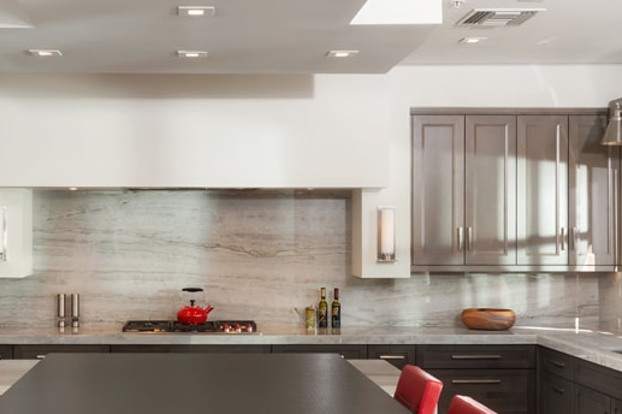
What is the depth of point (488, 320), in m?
5.953
